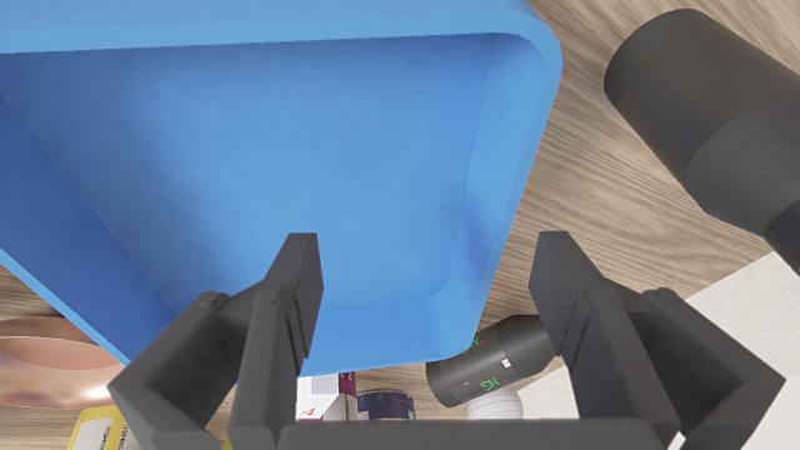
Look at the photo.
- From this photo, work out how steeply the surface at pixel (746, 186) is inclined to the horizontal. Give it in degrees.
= 65
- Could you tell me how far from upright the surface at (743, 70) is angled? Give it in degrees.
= 0
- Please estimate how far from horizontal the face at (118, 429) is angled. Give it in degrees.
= 90
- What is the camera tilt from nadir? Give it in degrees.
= 49
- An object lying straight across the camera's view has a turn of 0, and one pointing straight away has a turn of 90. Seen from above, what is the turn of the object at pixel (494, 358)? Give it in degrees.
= 41
